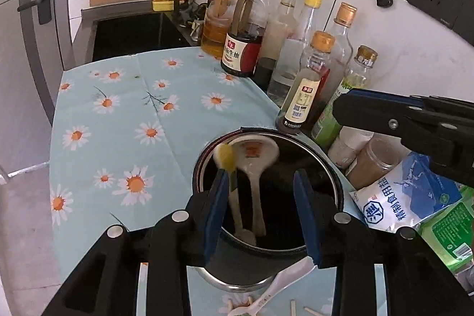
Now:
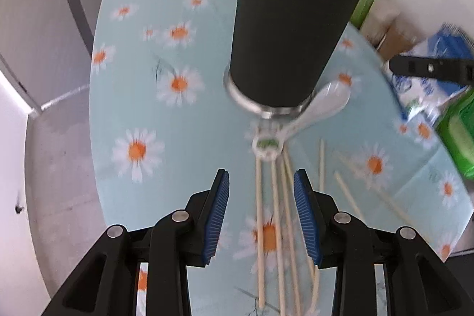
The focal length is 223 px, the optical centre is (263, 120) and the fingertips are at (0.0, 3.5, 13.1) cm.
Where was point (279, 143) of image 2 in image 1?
out of view
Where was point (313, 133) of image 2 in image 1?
[283, 297]
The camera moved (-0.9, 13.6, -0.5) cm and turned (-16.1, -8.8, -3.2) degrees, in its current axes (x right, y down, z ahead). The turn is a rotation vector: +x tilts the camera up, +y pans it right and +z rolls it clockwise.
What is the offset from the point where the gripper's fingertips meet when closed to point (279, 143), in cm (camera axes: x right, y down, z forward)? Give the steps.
Same point in image 1: out of view, so can't triangulate
Estimated depth ≈ 23.7 cm
Right of the camera = (x − centre x) × depth / focal length = (279 − 263) × 23.7 / 223 = 1.7 cm
Down from the camera = (y − centre y) × depth / focal length = (143 − 120) × 23.7 / 223 = 2.4 cm
Offset = (right, down, depth) − fingertips = (1.7, 2.4, 23.7) − (0.0, 3.5, 13.1) = (1.7, -1.1, 10.6) cm
Would the fingertips close on that exact spot? no
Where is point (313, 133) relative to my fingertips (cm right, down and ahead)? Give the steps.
Same point in image 1: (283, 297)
Lens distortion: too large to triangulate
Estimated depth ≈ 25.6 cm
Right of the camera = (x − centre x) × depth / focal length = (313 − 263) × 25.6 / 223 = 5.7 cm
Down from the camera = (y − centre y) × depth / focal length = (133 − 120) × 25.6 / 223 = 1.5 cm
Offset = (right, down, depth) − fingertips = (5.7, 1.5, 25.6) − (0.0, 3.5, 13.1) = (5.7, -2.0, 12.5) cm
Would the fingertips close on that exact spot? no
